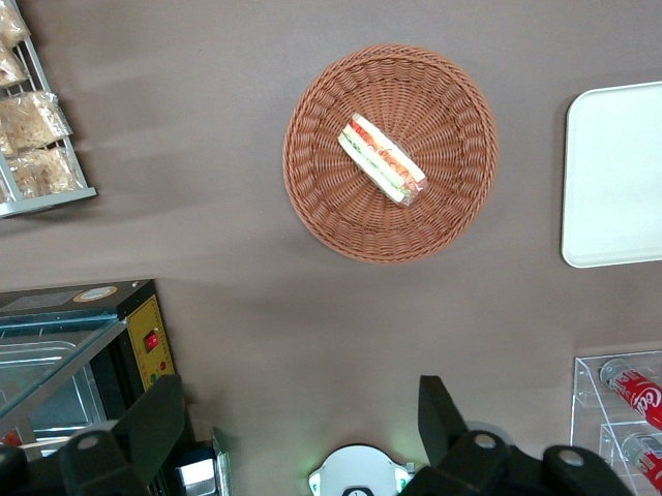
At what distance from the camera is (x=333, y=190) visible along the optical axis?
0.606m

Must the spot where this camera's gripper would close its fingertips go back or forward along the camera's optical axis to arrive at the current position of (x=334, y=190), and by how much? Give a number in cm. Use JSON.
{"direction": "forward", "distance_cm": 44.2}

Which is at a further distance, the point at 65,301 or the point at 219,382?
the point at 219,382

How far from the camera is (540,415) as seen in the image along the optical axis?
0.723m

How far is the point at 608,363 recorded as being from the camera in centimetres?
68.2

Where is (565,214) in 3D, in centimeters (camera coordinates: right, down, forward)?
(35.7, -6.0, 61.6)

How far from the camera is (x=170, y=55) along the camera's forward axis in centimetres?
57.0

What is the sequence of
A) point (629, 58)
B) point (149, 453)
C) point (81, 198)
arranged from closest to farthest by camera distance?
point (149, 453) < point (629, 58) < point (81, 198)

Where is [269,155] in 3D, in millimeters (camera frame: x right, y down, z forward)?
(-97, -148, 606)

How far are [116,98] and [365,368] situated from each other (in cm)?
58.5

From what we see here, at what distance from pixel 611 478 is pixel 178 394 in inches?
5.14

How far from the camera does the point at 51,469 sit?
101mm

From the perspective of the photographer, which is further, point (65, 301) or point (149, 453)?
point (65, 301)

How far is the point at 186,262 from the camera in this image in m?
0.659

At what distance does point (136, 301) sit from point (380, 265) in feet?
1.250

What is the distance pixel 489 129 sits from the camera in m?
0.532

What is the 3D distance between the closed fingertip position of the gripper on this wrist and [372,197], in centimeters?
47.1

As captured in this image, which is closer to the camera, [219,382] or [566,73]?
[566,73]

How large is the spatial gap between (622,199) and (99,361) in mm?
806

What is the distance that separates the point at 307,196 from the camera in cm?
58.6

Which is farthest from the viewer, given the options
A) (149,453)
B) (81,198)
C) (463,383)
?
(463,383)

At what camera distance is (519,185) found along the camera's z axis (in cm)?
60.8

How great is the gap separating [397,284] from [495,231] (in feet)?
0.575

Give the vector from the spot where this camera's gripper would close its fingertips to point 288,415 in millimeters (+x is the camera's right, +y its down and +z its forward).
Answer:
(-72, 248, 575)

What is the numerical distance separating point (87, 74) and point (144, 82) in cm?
8.3

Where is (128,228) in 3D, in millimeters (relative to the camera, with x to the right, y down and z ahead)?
(-331, -40, 645)

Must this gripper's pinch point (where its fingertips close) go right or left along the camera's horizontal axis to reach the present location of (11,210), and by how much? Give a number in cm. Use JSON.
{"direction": "left", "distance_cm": 37.9}
